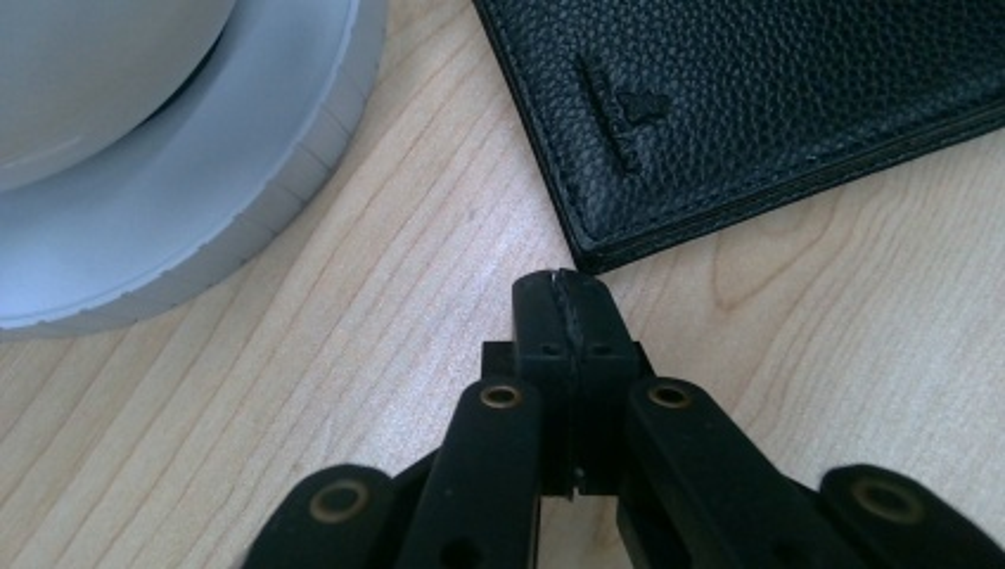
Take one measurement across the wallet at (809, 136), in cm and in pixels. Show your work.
Real span ~ 9.6 cm
Opposite edges: (529, 136), (973, 136)
Span in the image = 973 - 529 = 444 px
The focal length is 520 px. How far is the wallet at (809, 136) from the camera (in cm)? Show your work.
Depth = focal length * real span / span in the image = 520 * 9.6 / 444 = 11.2 cm
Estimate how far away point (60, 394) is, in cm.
12.4
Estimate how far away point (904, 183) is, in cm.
11.2
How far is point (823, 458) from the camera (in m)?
0.104
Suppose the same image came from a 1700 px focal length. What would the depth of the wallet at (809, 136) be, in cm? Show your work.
Depth = focal length * real span / span in the image = 1700 * 9.6 / 444 = 36.8 cm
